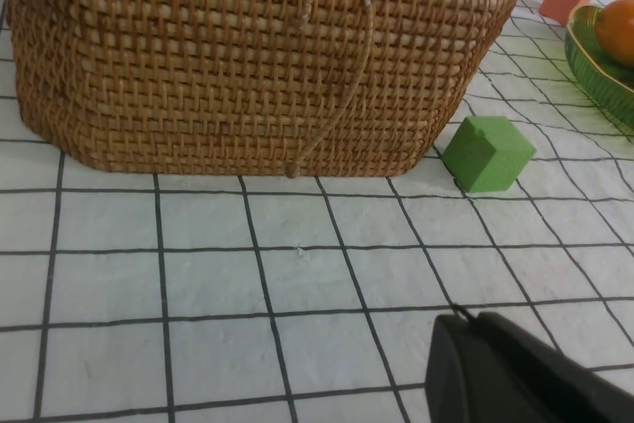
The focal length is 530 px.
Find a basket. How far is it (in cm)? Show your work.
Location: (245, 89)
Endpoints: (15, 88), (466, 88)
Size in pixels = 466 - 15 = 451 px
True size ≈ 25.5 cm
Depth = focal length · true size / size in pixels = 530 · 25.5 / 451 = 30.0 cm
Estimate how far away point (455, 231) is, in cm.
33.4
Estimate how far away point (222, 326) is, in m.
0.249
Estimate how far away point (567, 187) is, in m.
0.398
